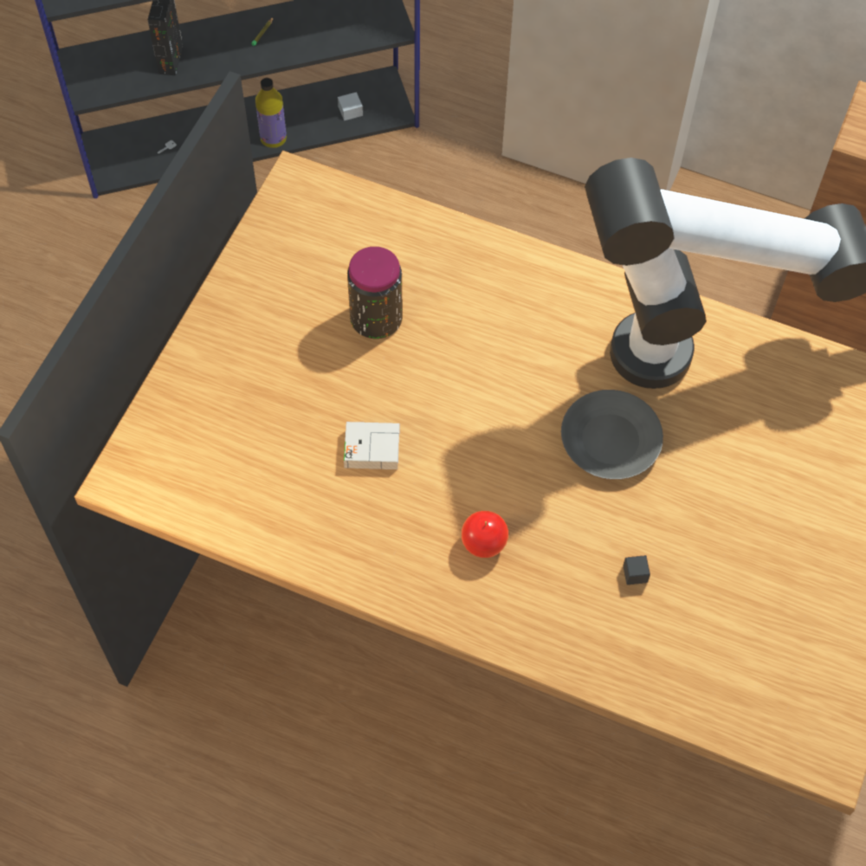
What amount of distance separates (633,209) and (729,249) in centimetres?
19.7

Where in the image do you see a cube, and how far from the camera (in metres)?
(636, 570), 2.282 metres

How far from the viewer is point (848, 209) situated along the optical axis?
232.0 centimetres

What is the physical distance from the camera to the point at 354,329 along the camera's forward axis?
2512 millimetres

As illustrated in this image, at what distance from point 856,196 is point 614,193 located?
3.893ft

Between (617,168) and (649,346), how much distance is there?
0.38 meters

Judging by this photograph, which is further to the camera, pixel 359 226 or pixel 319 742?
pixel 319 742

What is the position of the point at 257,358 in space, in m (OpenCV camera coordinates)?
(-0.282, -0.119, 2.490)

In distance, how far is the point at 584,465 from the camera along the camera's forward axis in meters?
2.38

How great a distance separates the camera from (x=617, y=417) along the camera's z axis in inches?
96.04

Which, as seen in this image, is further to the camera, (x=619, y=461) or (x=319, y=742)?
(x=319, y=742)

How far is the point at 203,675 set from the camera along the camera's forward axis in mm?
3185

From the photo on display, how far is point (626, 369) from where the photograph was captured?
2.45 m

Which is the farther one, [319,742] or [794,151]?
[794,151]

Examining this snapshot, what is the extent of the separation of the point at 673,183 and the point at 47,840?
210.2 cm

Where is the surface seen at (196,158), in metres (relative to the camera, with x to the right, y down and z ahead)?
(-0.387, -0.449, 2.531)

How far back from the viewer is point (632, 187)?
210.4 centimetres

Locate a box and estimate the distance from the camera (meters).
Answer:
(371, 445), 2.386 meters

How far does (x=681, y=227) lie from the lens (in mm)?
2146
